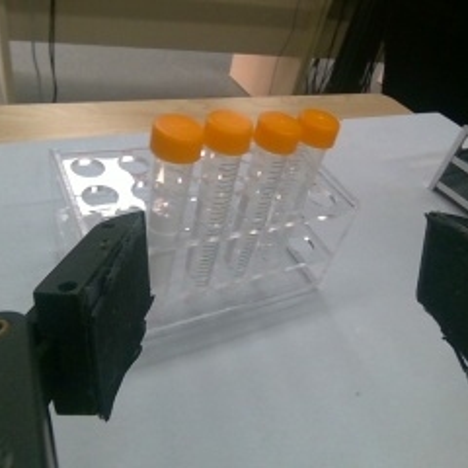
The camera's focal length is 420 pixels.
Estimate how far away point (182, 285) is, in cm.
22.5
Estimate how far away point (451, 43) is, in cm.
121.8
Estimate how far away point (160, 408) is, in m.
0.20
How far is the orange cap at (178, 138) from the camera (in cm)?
16.0
